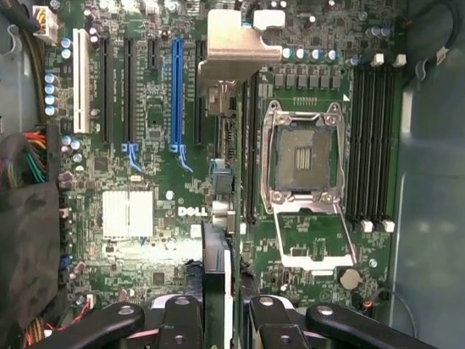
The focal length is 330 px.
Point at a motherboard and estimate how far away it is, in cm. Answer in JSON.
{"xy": [157, 159], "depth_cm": 29.9}
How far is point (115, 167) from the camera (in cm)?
29.8
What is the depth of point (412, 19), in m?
0.287
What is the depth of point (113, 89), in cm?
29.2
